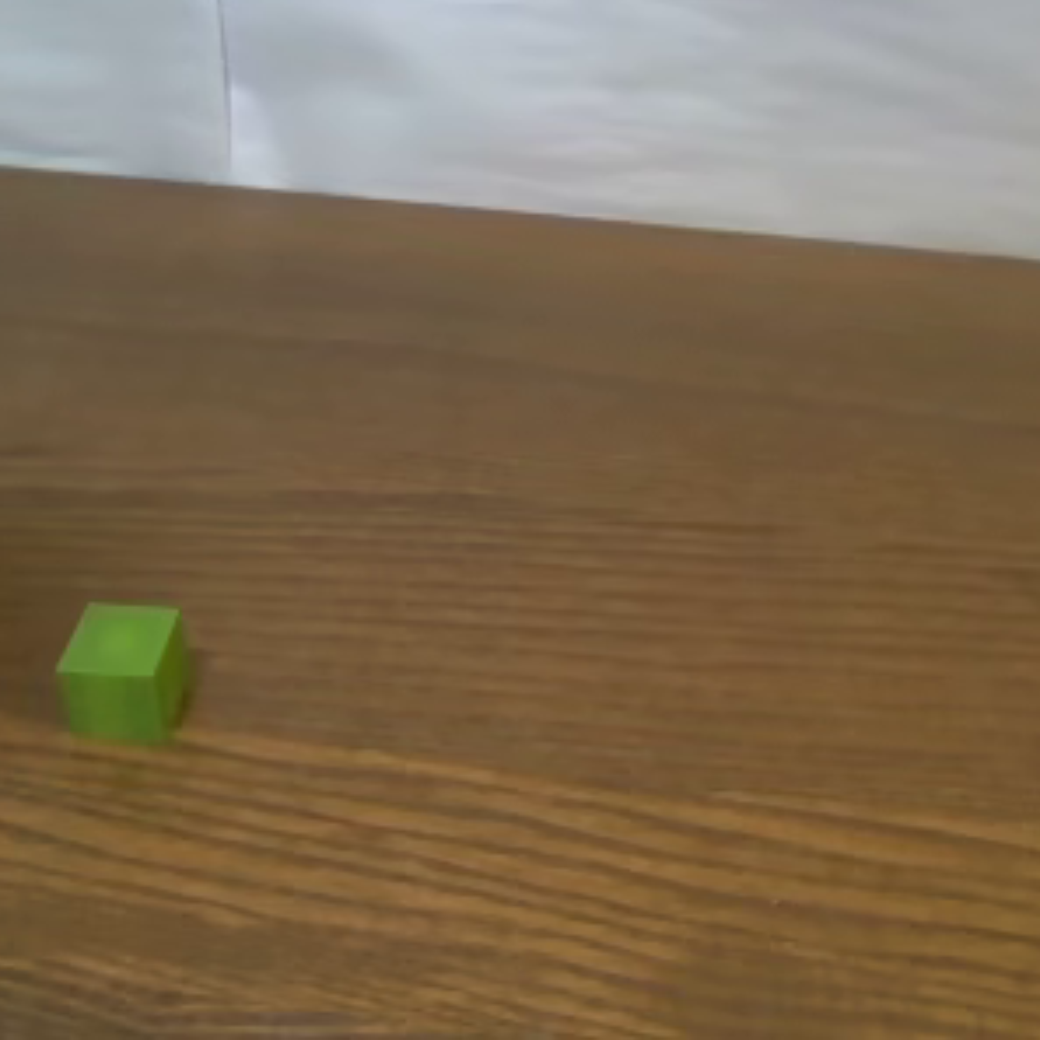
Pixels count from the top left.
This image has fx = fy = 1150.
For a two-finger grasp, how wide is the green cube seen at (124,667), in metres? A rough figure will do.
0.03 metres
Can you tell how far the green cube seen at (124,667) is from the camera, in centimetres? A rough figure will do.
31 centimetres
